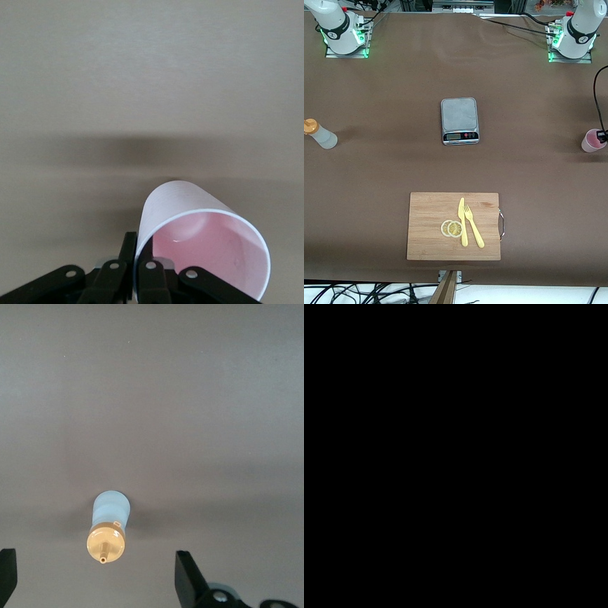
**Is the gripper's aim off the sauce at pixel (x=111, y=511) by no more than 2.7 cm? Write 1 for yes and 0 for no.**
0

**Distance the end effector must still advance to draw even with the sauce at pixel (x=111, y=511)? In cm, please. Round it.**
Still 27 cm.

